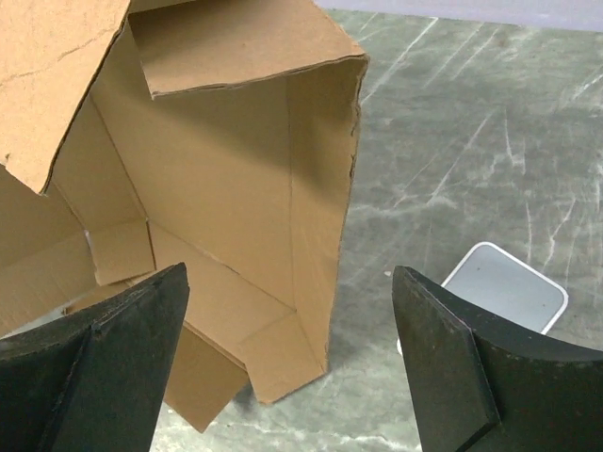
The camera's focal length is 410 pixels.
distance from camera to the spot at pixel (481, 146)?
The depth is 348 mm.
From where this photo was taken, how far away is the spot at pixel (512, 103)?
Maybe 354 mm.
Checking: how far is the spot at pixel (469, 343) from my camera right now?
Somewhere near 78 mm.
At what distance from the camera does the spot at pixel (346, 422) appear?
Around 300 mm.
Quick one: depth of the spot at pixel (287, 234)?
That's 264 mm.
